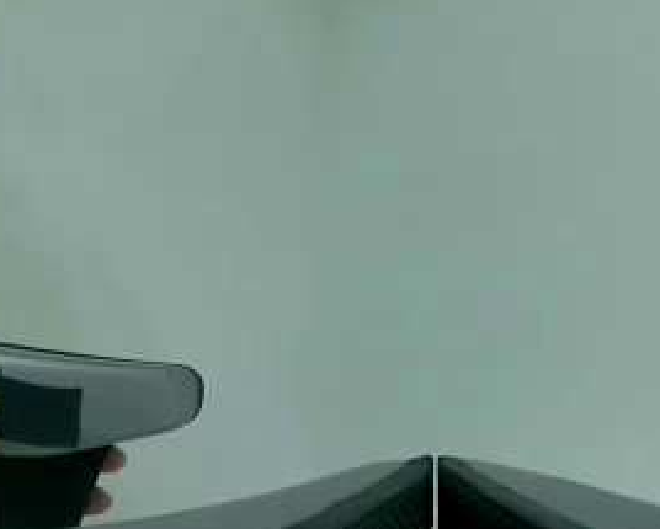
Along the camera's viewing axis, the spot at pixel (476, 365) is 64.0 cm out.
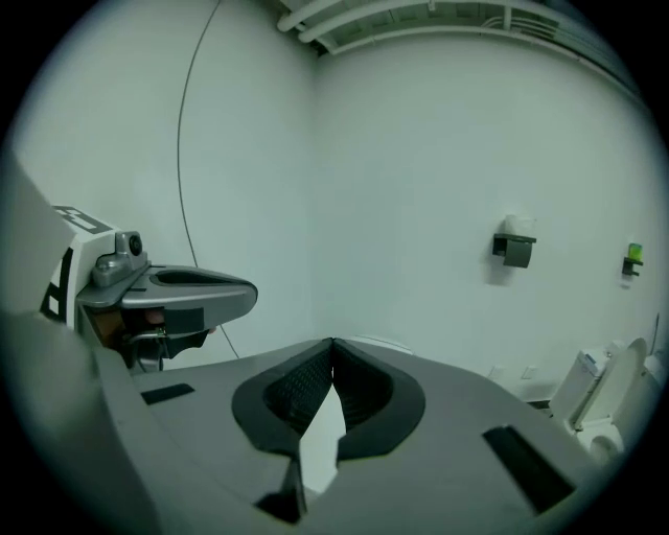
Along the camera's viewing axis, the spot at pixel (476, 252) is 60.3 cm out.
